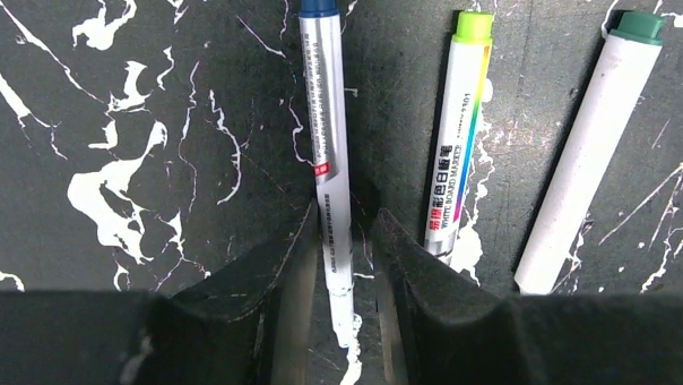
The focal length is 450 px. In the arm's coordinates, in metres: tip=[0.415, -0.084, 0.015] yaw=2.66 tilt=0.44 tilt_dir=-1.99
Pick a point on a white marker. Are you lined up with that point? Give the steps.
White marker: pixel (632, 46)
Where the gripper would land: (343, 213)
Error right in the picture ≈ 0.075 m
Error up in the picture ≈ 0.057 m
Picture right, in the arm's axes = (cos(yaw), sin(yaw)) = (cos(2.66), sin(2.66)) = (-0.886, 0.463)
Picture up, in the arm's axes = (-sin(yaw), cos(yaw)) = (-0.463, -0.886)
Move = error right × picture right + error up × picture up = 0.075 × (-0.886, 0.463) + 0.057 × (-0.463, -0.886) = (-0.093, -0.016) m
Goal = tip + move = (0.415, -0.084) + (-0.093, -0.016) = (0.322, -0.100) m
Length of the move = √((-0.093)² + (-0.016)²) = 0.094 m
Lined up (within 0.02 m)? 0.094 ≥ 0.02, so no
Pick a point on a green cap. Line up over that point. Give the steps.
Green cap: pixel (474, 28)
Where the gripper would land: (343, 213)
Error right in the picture ≈ 0.035 m
Error up in the picture ≈ 0.061 m
Picture right, in the arm's axes = (cos(yaw), sin(yaw)) = (cos(2.66), sin(2.66)) = (-0.886, 0.463)
Picture up, in the arm's axes = (-sin(yaw), cos(yaw)) = (-0.463, -0.886)
Move = error right × picture right + error up × picture up = 0.035 × (-0.886, 0.463) + 0.061 × (-0.463, -0.886) = (-0.059, -0.038) m
Goal = tip + move = (0.415, -0.084) + (-0.059, -0.038) = (0.356, -0.122) m
Length of the move = √((-0.059)² + (-0.038)²) = 0.070 m
Lined up to begin with (within 0.02 m)? 0.070 ≥ 0.02, so no
